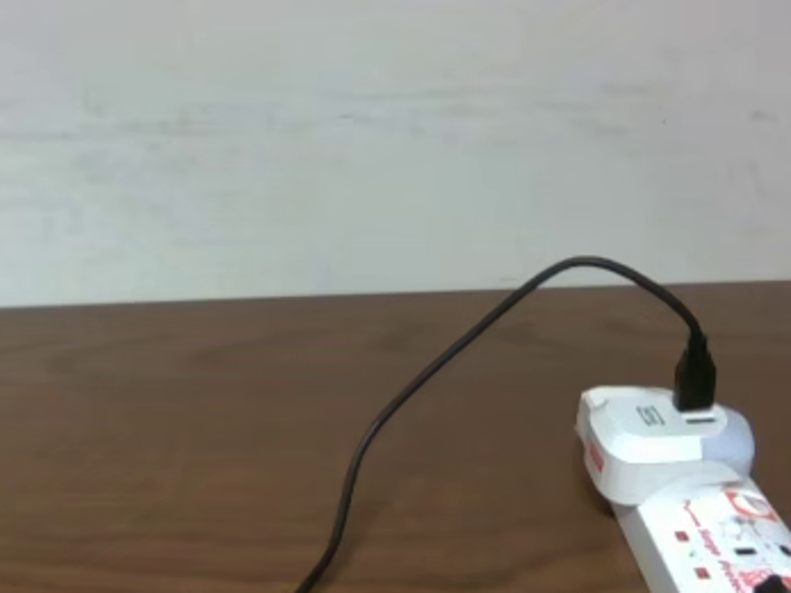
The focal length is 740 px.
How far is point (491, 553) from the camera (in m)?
0.35
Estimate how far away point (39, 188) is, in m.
0.58
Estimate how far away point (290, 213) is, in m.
0.59
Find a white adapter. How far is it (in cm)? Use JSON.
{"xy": [669, 457], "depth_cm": 32.4}
